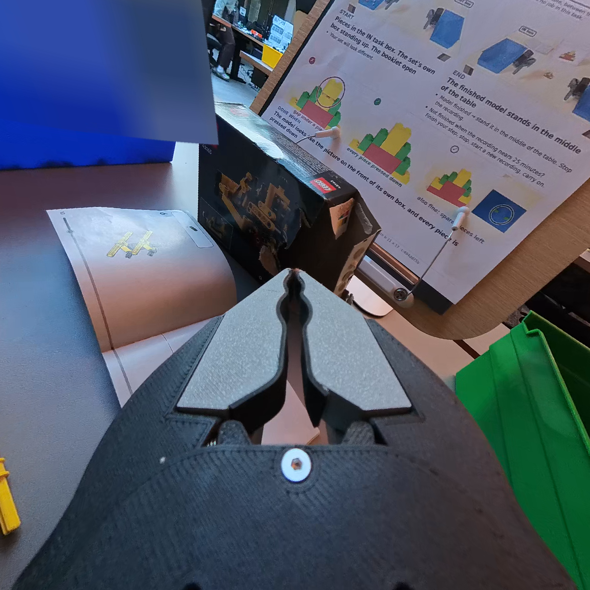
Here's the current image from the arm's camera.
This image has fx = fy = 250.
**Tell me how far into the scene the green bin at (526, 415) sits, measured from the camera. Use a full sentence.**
The green bin at (526, 415) has a depth from the camera of 17 cm.

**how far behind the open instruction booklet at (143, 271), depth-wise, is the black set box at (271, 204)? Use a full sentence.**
Measured from the camera, the black set box at (271, 204) sits behind the open instruction booklet at (143, 271) by 3 cm.

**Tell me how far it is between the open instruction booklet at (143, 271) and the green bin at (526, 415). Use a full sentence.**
Measured point to point, the open instruction booklet at (143, 271) and the green bin at (526, 415) are 29 cm apart.

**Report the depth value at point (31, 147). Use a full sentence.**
Point (31, 147) is at a depth of 23 cm.

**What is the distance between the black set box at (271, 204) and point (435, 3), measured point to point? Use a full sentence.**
The black set box at (271, 204) and point (435, 3) sit about 24 cm from each other.

